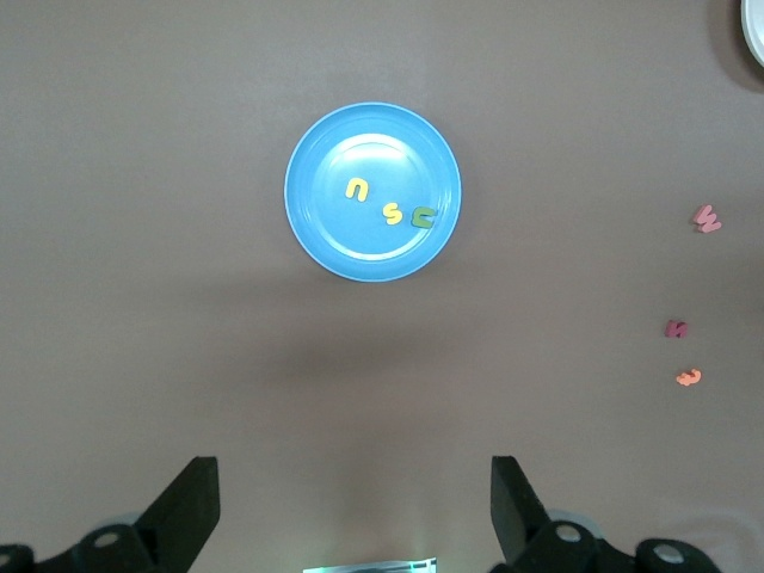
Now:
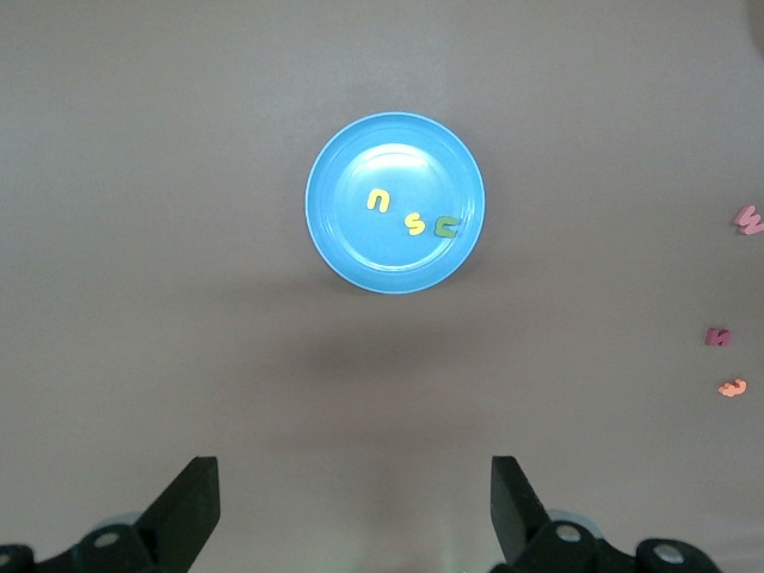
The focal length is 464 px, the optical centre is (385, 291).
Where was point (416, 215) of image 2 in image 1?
[393, 205]
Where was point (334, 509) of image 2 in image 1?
[308, 496]
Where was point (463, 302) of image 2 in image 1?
[438, 292]
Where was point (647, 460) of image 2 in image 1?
[610, 446]
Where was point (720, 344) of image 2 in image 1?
[678, 336]
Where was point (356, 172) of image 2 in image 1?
[335, 161]
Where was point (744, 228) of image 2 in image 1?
[701, 226]
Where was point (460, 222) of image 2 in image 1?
[436, 213]
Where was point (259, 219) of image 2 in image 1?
[237, 204]
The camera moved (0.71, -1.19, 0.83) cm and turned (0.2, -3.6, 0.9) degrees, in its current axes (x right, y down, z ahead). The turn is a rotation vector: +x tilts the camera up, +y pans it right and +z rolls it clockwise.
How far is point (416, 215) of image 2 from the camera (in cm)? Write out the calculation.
In image 1: (393, 205)
Lens distortion: small
Corrected for the turn = (393, 205) rotated by (-0.2, 3.6, -0.9) degrees = (421, 206)
Shift in y = 206 - 215 = -9 px, too small to triangulate
Depth by eye: about 53.0 cm
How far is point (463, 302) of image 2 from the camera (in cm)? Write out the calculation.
In image 1: (438, 292)
Lens distortion: small
Corrected for the turn = (438, 292) rotated by (-0.2, 3.6, -0.9) degrees = (468, 293)
Shift in y = 293 - 302 = -9 px, too small to triangulate
Depth by eye: about 56.4 cm
